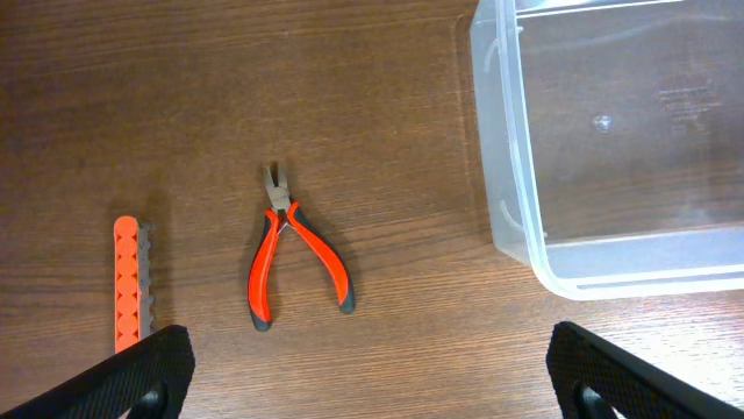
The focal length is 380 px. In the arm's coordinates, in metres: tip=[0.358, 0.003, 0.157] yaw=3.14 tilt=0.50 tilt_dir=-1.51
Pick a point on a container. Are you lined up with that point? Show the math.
Container: pixel (608, 77)
Spot straight below the gripper: (380, 269)
Offset right in the image ≈ 0.159 m
Offset up in the image ≈ 0.135 m
Image right, in the arm's axes = (cos(yaw), sin(yaw)) = (cos(3.14), sin(3.14)) = (-1.000, 0.002)
Image up, in the arm's axes = (-sin(yaw), cos(yaw)) = (-0.002, -1.000)
Move = offset right × image right + offset up × image up = 0.159 × (-1.000, 0.002) + 0.135 × (-0.002, -1.000) = (-0.159, -0.135) m
Goal = tip + move = (0.358, 0.003) + (-0.159, -0.135) = (0.199, -0.132) m
Distance to move = √((-0.159)² + (-0.135)²) = 0.209 m
Lined up (within 0.02 m)? 0.209 ≥ 0.02, so no
